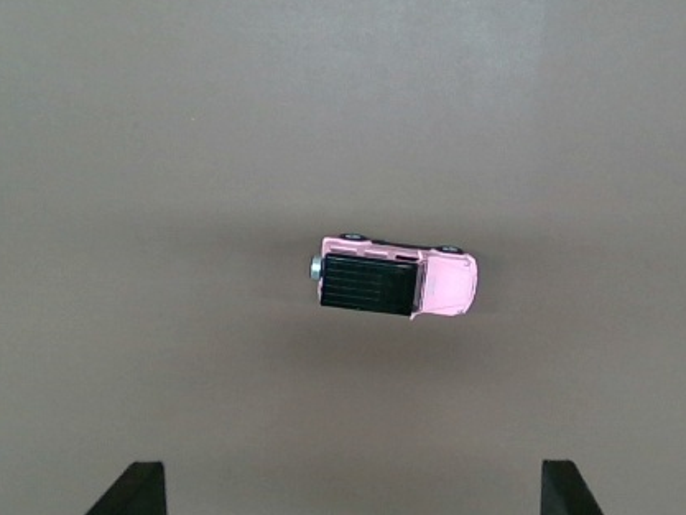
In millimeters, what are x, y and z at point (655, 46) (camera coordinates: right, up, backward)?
(244, 164, -471)

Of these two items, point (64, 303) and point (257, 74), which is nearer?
point (257, 74)

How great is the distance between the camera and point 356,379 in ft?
1.825

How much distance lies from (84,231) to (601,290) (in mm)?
434

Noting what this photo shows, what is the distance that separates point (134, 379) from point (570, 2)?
1.566 feet

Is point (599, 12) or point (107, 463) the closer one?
point (599, 12)

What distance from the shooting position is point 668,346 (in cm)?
52.5

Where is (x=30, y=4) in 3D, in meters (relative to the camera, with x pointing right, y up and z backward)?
(-0.243, 0.198, -0.508)

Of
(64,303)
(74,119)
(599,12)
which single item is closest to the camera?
(599,12)

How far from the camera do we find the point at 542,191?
505 mm

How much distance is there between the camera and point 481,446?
0.560m

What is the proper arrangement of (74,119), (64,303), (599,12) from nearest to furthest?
(599,12) < (74,119) < (64,303)

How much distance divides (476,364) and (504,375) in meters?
0.026

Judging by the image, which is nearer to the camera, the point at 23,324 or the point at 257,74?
the point at 257,74

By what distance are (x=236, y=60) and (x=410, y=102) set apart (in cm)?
14.1

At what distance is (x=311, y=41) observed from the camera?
1.624 ft

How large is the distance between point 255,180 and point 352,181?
79 mm

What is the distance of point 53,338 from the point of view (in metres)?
0.570

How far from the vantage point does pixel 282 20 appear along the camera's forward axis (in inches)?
19.42

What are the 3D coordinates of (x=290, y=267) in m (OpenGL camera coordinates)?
(-0.043, -0.008, -0.539)

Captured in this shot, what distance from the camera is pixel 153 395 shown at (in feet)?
1.886

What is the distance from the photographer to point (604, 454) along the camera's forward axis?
55.1cm

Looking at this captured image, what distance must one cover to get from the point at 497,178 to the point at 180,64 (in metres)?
0.268
